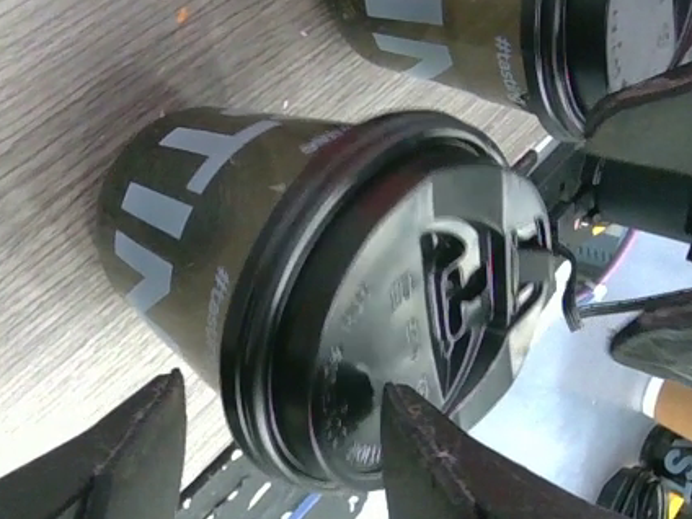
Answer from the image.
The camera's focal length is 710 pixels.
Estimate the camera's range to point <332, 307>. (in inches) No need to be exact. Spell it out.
five inches
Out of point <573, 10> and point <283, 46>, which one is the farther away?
point <283, 46>
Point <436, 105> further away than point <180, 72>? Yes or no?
yes
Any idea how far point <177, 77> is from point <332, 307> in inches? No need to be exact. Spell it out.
four inches
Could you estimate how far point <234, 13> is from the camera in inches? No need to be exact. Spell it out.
nine inches
